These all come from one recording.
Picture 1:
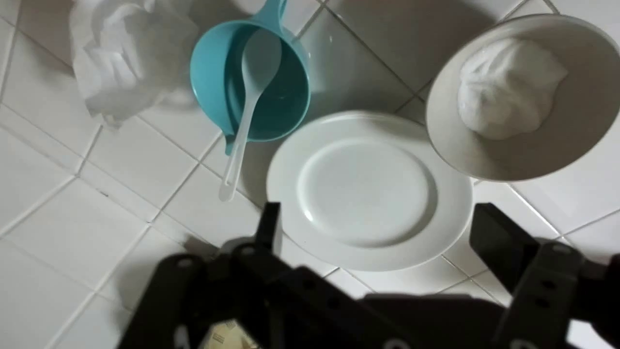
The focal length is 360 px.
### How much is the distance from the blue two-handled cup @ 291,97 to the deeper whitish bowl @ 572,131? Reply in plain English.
Approximately 22.2 centimetres.

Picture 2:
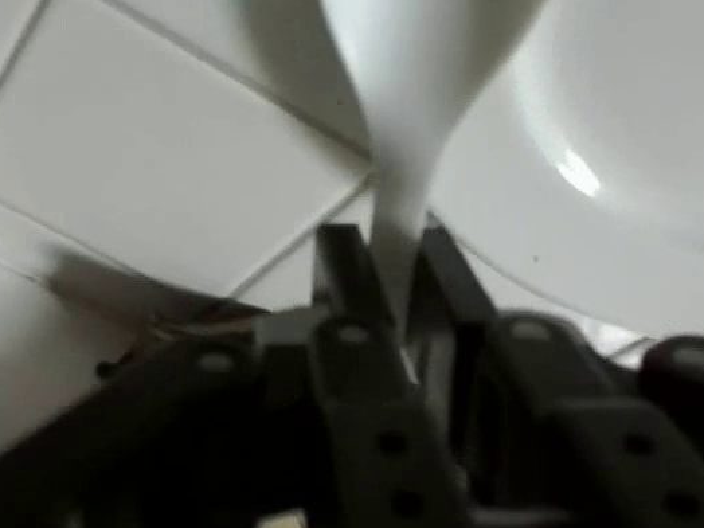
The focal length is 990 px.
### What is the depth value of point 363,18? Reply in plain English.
About 14.2 centimetres.

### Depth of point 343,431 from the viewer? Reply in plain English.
I'd estimate 10.3 centimetres.

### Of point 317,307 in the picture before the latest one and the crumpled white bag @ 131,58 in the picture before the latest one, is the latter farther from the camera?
yes

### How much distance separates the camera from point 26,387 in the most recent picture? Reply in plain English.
Point 26,387 in the most recent picture sits about 35.3 centimetres away.

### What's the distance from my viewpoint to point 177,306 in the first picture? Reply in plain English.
About 9.0 centimetres from the camera.

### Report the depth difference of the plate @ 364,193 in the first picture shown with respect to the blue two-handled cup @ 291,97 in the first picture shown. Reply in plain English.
The plate @ 364,193 in the first picture shown is farther by 5.7 centimetres.

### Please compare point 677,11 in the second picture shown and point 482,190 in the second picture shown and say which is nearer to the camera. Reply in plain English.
Point 677,11 in the second picture shown sits closer.

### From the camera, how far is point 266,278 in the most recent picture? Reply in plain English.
It's 35.1 centimetres away.

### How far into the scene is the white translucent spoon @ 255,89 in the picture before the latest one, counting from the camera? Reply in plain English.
About 31.5 centimetres from the camera.

